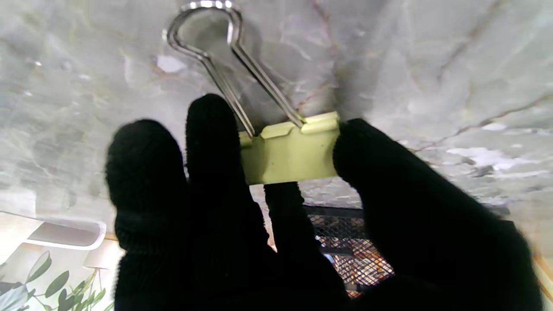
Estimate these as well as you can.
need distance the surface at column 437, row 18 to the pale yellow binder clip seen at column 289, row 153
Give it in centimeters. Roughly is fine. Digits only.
7
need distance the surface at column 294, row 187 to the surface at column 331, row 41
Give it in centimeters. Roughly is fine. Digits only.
9
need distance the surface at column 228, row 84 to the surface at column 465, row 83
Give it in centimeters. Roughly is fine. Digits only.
8
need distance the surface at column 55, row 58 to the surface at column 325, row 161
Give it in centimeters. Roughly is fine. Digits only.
11
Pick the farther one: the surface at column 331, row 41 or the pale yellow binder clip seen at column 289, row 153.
pale yellow binder clip seen at column 289, row 153
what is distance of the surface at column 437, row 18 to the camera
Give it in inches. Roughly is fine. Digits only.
2
